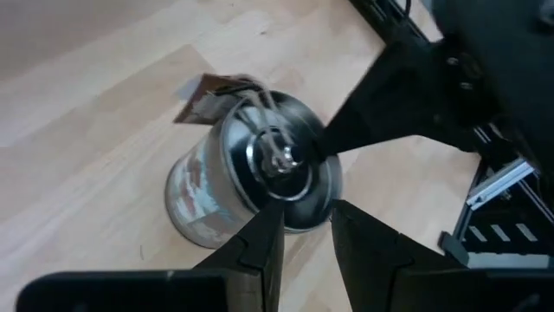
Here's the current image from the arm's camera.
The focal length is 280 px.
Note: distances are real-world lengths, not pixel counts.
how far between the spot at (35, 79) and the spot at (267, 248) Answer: around 0.28 metres
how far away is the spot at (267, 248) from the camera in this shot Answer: around 0.07 metres
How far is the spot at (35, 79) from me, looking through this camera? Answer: around 0.24 metres
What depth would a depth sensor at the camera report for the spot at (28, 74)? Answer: around 0.24 metres
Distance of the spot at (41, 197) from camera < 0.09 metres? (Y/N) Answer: N
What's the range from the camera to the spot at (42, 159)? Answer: around 0.22 metres
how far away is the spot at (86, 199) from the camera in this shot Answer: around 0.23 metres
